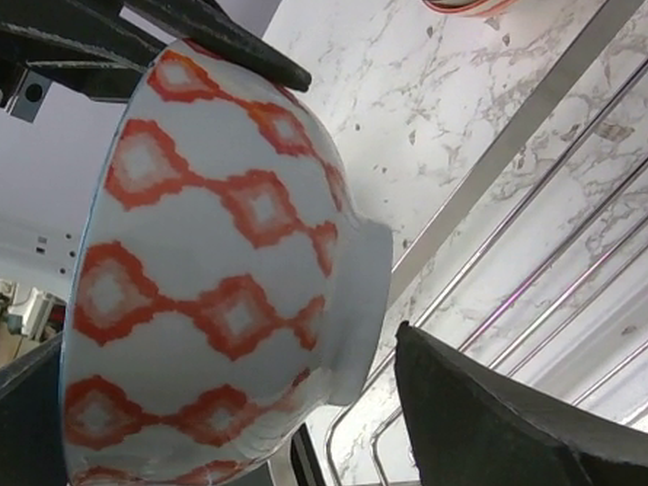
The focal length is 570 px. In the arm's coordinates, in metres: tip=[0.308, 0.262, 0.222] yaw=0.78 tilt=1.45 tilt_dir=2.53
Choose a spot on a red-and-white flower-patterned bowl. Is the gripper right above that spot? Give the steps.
Red-and-white flower-patterned bowl: pixel (230, 291)
Where the gripper would land: (645, 424)
Error right in the image ≈ 0.041 m (measured in the arm's xy plane; from this camera angle, the point appears left of the landing spot)
Error up in the image ≈ -0.008 m (measured in the arm's xy plane; from this camera angle, the point appears above the landing spot)
Image right, in the arm's axes = (cos(yaw), sin(yaw)) = (cos(0.78), sin(0.78)) = (0.711, 0.703)
Image up, in the arm's axes = (-sin(yaw), cos(yaw)) = (-0.703, 0.711)
Move = error right · image right + error up · image up = 0.041 · (0.711, 0.703) + (-0.008) · (-0.703, 0.711) = (0.035, 0.023) m
Goal = tip + move = (0.308, 0.262) + (0.035, 0.023) = (0.343, 0.285) m
Distance to move = √(0.035² + 0.023²) = 0.042 m
Lined up (within 0.02 m)? 0.042 ≥ 0.02, so no
